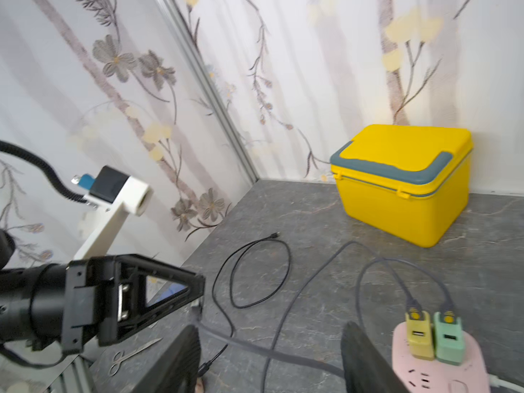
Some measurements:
- the strip @ (445, 388) from gripper fingertips (centimeters): 32.2
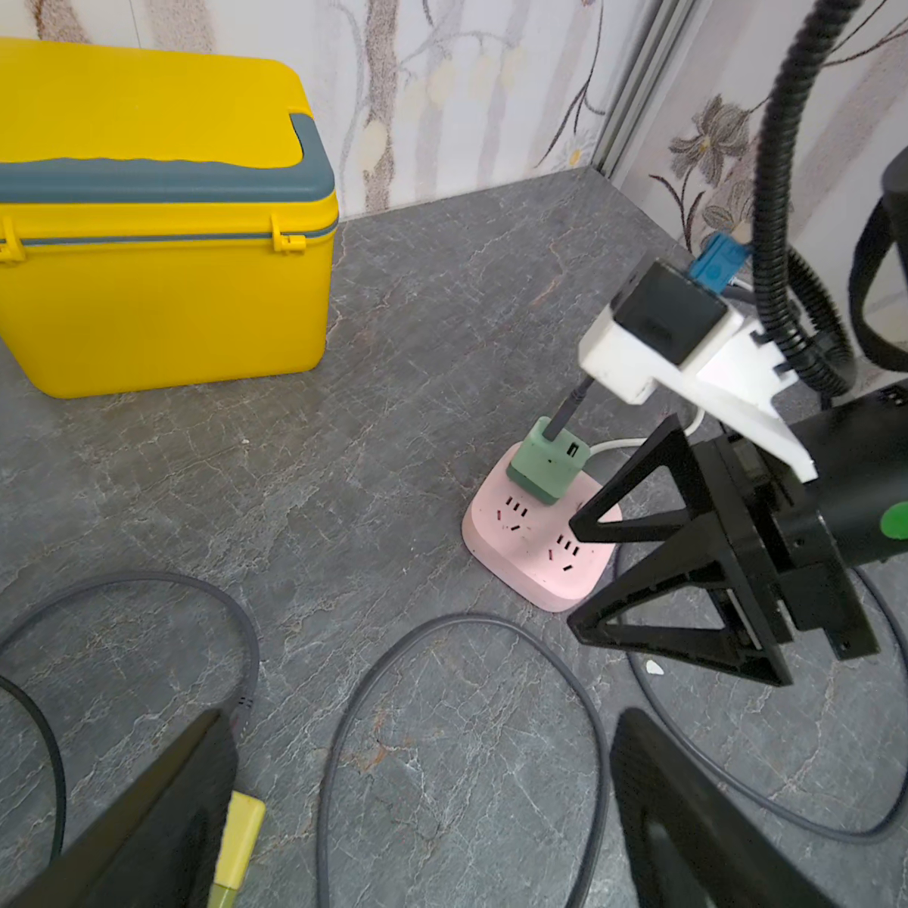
- the pink power strip @ (536, 542) from gripper fingertips (centimeters): 26.1
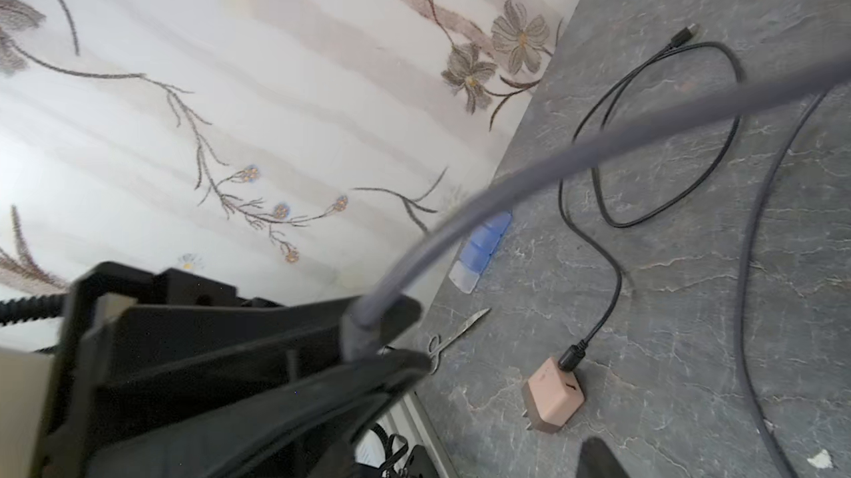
- the loose pink adapter @ (555, 397) from gripper fingertips (centimeters): 30.3
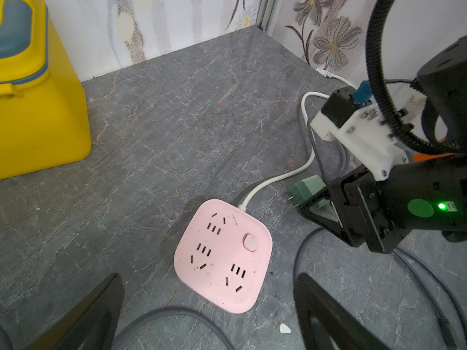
- the pink power strip @ (225, 255) from gripper fingertips (centimeters): 12.5
